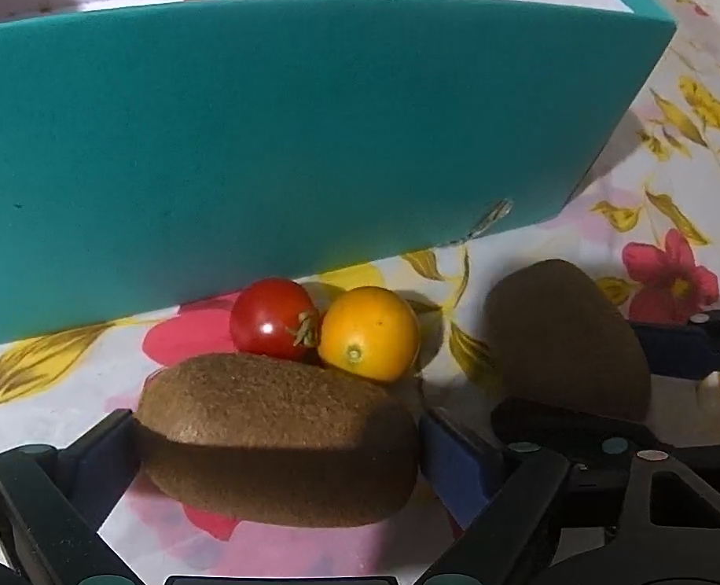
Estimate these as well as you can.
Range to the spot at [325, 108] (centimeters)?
13.5 centimeters
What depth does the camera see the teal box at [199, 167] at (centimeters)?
13.4 centimeters
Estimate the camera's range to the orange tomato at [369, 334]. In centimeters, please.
16.5 centimeters
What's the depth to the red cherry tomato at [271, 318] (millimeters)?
165 millimeters
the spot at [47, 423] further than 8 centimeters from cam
yep
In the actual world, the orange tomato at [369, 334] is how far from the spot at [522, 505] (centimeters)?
8.8 centimeters
